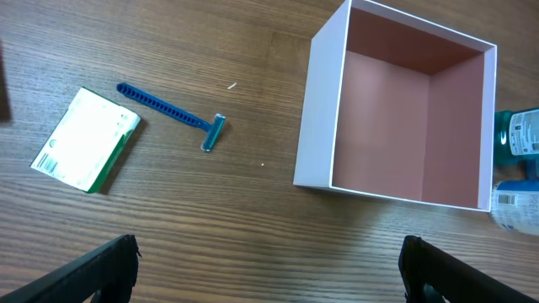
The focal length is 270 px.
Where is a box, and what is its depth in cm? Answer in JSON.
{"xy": [397, 130], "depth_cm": 37.1}
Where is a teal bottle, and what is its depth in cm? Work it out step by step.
Pixel: (515, 123)
Edge pixels: (516, 112), (516, 162)
Size in the image = 162 - 112 = 50 px
Physical size ~ 6.9 cm
Depth = focal length * physical size / size in the image = 270 * 6.9 / 50 = 37.3 cm
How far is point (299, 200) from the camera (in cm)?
32.6
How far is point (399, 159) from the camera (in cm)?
36.7
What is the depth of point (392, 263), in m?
0.350
